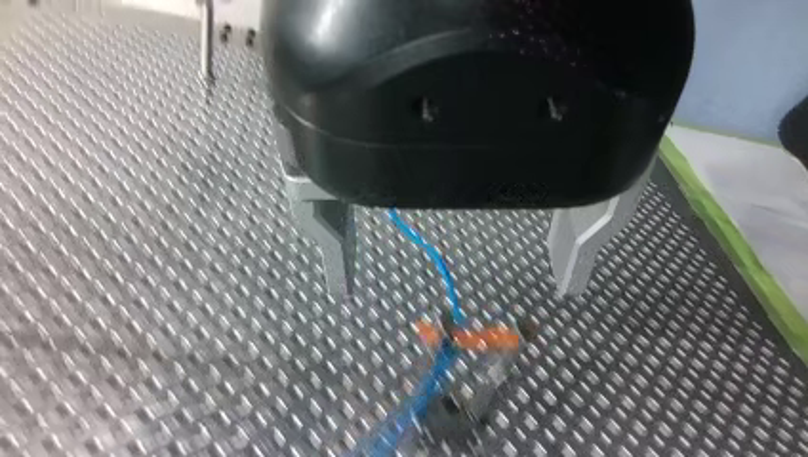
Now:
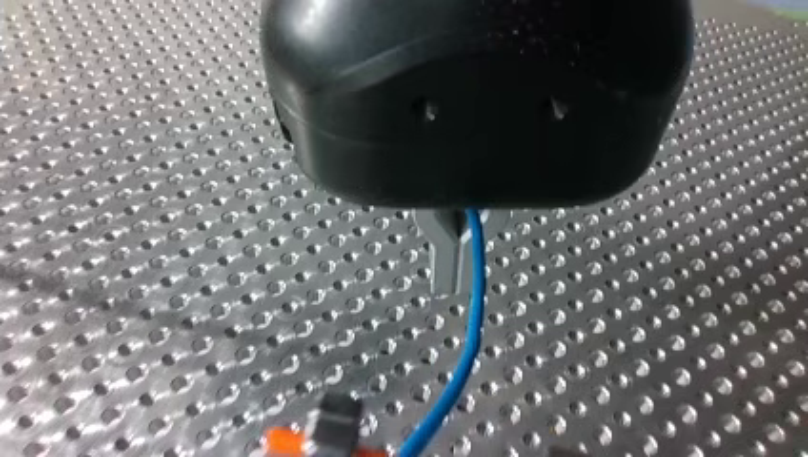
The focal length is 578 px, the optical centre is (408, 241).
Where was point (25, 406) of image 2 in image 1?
[47, 431]
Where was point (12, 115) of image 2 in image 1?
out of view
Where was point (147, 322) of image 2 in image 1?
[126, 359]
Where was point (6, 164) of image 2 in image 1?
out of view
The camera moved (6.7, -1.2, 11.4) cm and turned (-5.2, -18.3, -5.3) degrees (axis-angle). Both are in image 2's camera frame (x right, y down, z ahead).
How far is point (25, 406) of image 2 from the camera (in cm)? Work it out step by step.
Match in image 1: (47, 431)
Lens distortion: small
Without the rotation = (47, 431) rotated by (5.2, 18.3, 5.3) degrees = (261, 333)
Disparity in x = 261 - 25 = 236 px
Pixels from centre = 261 - 408 = -147 px
Depth = (focal length × move right - pixels from centre × move ahead) / disparity = (578 × 6.7 - (-147) × 11.4) / 236 = (3872.6 - (-1675.8)) / 236 = 5548.4 / 236 = 23.5 cm
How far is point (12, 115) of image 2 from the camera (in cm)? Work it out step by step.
Match in image 1: out of view, so can't triangulate
Depth ≈ 35.9 cm
